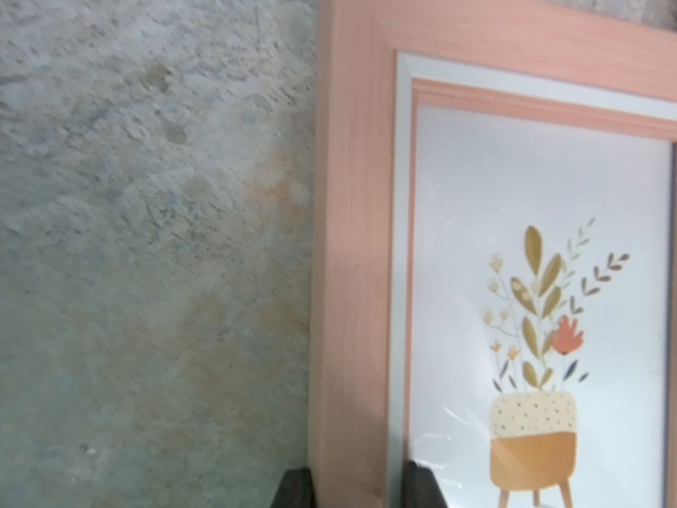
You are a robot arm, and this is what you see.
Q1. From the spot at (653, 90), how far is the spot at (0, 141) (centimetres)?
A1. 17.3 centimetres

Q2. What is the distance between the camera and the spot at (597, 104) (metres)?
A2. 0.101 metres

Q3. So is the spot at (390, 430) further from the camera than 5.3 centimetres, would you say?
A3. yes

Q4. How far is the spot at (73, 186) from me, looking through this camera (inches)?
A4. 3.6 inches

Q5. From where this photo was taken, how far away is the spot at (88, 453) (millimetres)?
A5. 88 millimetres

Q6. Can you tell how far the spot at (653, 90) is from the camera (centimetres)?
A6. 10.3 centimetres

